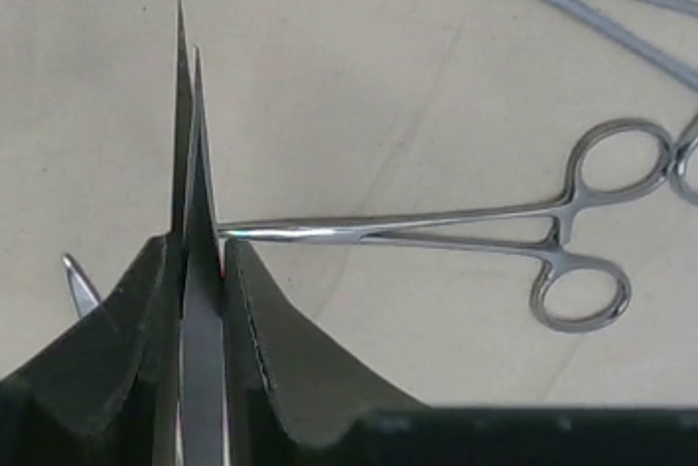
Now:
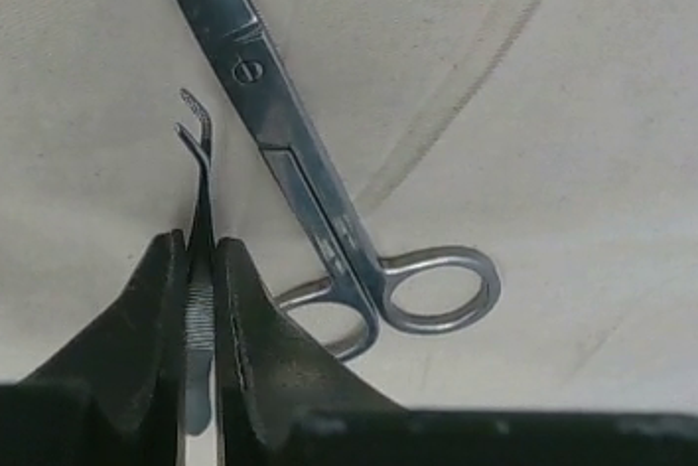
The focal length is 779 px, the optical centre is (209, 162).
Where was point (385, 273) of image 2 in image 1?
out of view
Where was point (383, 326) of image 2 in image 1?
out of view
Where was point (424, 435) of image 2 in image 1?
on the gripper
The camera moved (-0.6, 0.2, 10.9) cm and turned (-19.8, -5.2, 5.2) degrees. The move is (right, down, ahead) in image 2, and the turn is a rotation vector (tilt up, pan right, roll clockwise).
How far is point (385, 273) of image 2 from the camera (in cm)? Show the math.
Same point in image 1: out of view, so can't triangulate
Depth ≈ 16.4 cm
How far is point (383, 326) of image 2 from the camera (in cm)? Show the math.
Same point in image 1: out of view, so can't triangulate
Depth ≈ 17.9 cm
